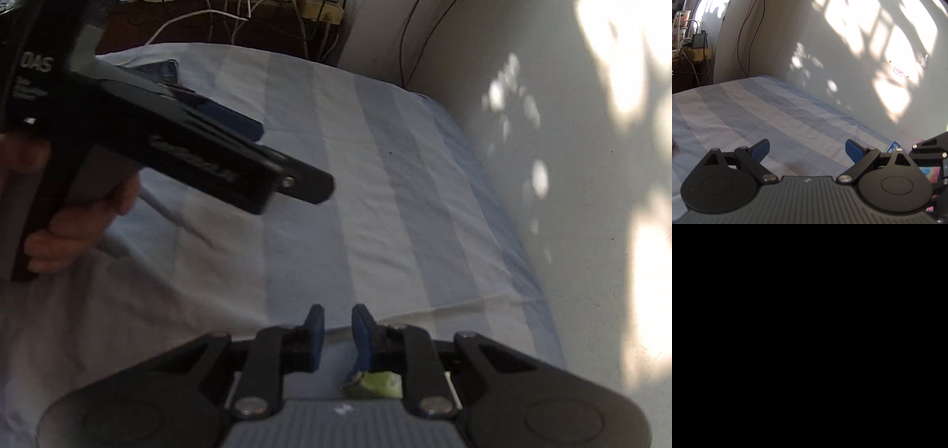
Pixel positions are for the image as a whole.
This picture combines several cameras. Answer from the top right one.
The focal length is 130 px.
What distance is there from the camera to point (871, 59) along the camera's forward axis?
1.087ft

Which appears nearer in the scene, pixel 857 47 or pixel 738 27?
pixel 857 47

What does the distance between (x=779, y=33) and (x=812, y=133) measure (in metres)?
0.37

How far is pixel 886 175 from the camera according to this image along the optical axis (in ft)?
0.18

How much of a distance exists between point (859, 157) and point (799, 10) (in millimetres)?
459

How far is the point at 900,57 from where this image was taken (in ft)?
0.95

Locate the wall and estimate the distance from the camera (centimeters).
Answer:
[844,52], 35.3 centimeters

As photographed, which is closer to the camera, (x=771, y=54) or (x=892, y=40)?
(x=892, y=40)

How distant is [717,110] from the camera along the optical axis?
20.3 centimetres

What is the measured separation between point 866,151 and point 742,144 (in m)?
0.16

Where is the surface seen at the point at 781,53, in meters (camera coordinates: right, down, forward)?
(-0.090, -0.206, 0.423)

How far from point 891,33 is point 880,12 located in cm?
7.6

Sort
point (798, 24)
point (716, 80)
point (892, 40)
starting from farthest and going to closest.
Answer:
1. point (716, 80)
2. point (798, 24)
3. point (892, 40)

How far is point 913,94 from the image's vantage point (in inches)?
12.23

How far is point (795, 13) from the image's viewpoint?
0.35 meters

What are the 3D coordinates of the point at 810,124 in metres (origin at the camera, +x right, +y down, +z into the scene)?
(0.009, 0.030, 0.281)

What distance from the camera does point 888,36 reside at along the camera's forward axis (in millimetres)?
282

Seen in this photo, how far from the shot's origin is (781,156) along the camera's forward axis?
0.589 ft
